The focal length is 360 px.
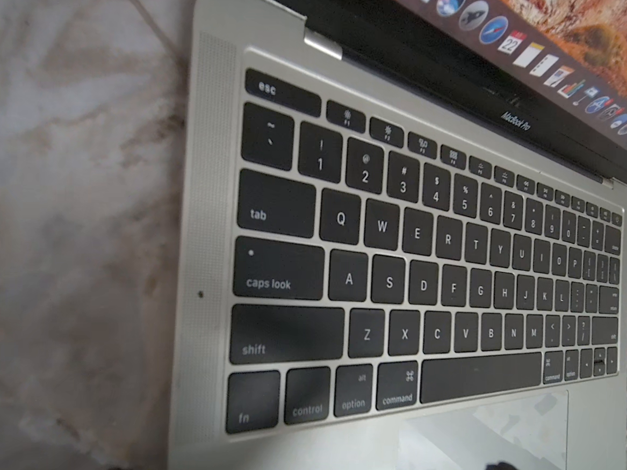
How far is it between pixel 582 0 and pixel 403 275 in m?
0.106

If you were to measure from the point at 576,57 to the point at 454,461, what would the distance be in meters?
0.160

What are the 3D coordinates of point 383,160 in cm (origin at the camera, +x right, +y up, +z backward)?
(2.5, 2.4, -13.5)

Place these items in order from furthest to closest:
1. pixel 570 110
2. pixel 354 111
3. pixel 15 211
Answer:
pixel 570 110 > pixel 354 111 > pixel 15 211

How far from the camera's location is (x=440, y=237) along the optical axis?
0.149 metres

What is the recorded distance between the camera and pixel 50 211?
84mm

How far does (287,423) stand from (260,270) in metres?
0.045

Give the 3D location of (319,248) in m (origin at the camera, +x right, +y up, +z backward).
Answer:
(0.002, -0.005, -0.117)

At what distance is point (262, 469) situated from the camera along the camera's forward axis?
0.101 m

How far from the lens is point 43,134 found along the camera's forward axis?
86mm

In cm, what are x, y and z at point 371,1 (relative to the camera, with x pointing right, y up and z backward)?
(1.8, 6.7, -12.1)

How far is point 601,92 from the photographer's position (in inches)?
6.66

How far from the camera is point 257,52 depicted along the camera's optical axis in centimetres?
11.1

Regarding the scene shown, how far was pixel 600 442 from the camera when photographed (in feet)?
0.734

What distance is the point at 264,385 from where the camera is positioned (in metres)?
0.103

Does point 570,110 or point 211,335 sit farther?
point 570,110

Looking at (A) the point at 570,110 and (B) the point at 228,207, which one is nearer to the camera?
(B) the point at 228,207

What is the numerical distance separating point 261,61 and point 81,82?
4.7 cm

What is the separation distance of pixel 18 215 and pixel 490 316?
17.3 centimetres

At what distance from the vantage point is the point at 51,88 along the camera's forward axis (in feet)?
0.287

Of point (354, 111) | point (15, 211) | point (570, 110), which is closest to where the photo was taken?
point (15, 211)

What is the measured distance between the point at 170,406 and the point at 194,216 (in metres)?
0.047

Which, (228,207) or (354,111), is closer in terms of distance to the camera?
(228,207)
